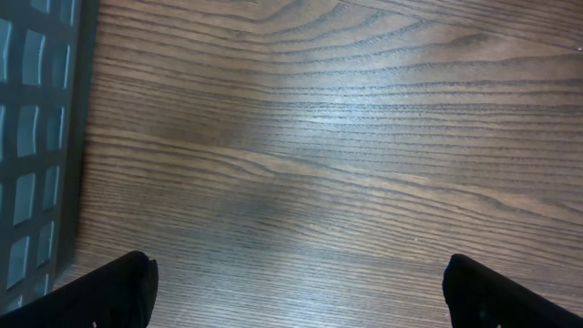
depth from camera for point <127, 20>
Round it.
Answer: 21cm
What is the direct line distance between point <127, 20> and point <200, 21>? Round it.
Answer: 5cm
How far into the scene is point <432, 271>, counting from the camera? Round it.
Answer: 26cm
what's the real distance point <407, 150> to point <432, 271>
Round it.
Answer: 11cm
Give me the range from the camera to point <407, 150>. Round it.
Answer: 24cm
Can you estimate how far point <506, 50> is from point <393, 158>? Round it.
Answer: 12cm
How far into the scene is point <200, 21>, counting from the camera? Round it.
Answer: 22cm
